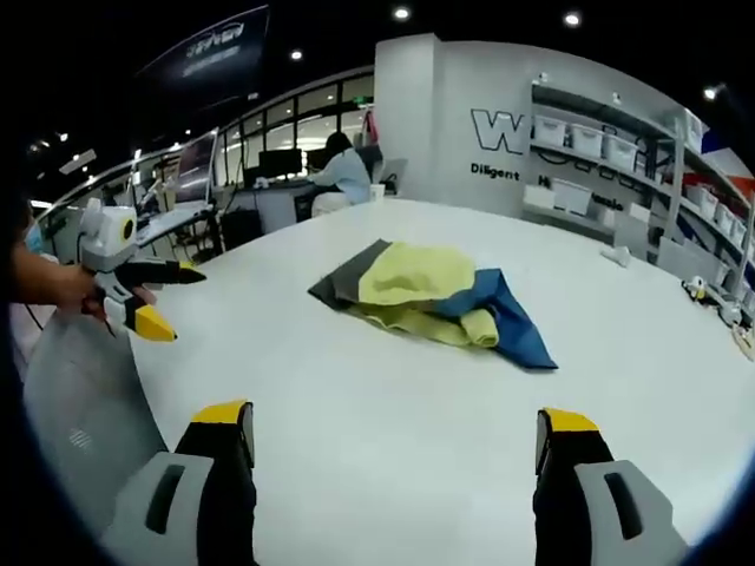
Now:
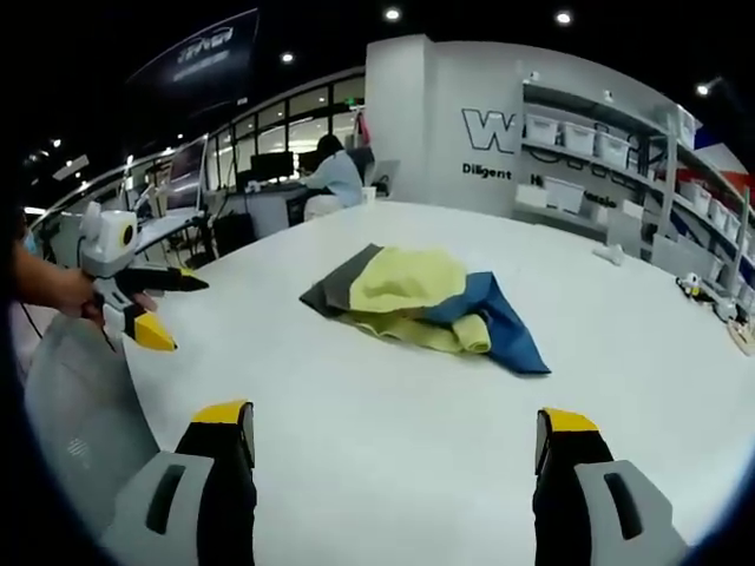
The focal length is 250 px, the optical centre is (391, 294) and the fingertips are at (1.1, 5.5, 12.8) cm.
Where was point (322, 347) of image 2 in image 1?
[329, 340]
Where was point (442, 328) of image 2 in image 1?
[450, 322]
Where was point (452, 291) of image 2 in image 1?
[461, 286]
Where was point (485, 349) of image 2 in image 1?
[493, 343]
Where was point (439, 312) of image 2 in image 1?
[448, 306]
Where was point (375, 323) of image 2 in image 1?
[384, 316]
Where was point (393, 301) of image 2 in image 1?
[402, 294]
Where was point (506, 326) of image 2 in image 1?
[514, 321]
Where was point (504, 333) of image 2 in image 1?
[511, 328]
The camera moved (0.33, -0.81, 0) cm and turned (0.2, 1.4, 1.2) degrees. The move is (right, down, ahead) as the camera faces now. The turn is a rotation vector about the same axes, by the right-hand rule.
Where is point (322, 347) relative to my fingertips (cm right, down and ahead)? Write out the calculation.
Same point in image 1: (329, 340)
Lens distortion: small
With the camera's turn undone = (329, 340) rotated by (-0.2, -1.4, -1.2) degrees = (323, 343)
Shift in y = 343 − 347 = -4 px, too small to triangulate
Depth ≈ 29.7 cm
Right of the camera ≈ -8.5 cm
Down from the camera ≈ 6.5 cm
From the fingertips = (right, down, depth) − fingertips = (-8.5, 6.5, 29.7) − (1.1, 5.5, 12.8) = (-9.6, 1.0, 16.9) cm
If I closed now, would that point be between the fingertips? no
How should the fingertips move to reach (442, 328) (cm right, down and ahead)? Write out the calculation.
Same point in image 1: (450, 322)
Lens distortion: small
With the camera's turn undone = (450, 322) rotated by (-0.2, -1.4, -1.2) degrees = (444, 322)
Shift in y = 322 − 328 = -6 px, too small to triangulate
Depth ≈ 31.4 cm
Right of the camera ≈ 6.6 cm
Down from the camera ≈ 4.3 cm
From the fingertips = (right, down, depth) − fingertips = (6.6, 4.3, 31.4) − (1.1, 5.5, 12.8) = (5.5, -1.2, 18.6) cm
If I closed now, would that point be between the fingertips? no
